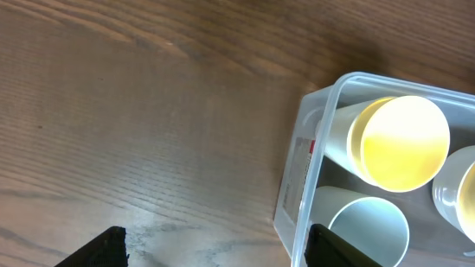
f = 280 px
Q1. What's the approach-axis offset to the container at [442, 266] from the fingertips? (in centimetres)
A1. 17.8 centimetres

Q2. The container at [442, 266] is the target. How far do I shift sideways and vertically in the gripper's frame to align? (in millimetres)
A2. 295 millimetres to the right and 228 millimetres down

